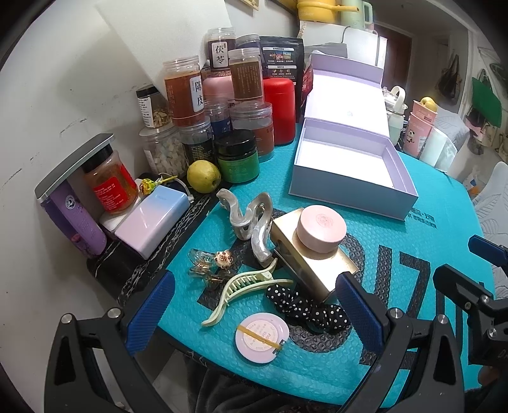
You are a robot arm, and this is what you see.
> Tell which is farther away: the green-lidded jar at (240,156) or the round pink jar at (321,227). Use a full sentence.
Ranking the green-lidded jar at (240,156) and the round pink jar at (321,227) by depth, the farther comes out as the green-lidded jar.
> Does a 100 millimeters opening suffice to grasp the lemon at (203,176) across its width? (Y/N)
Y.
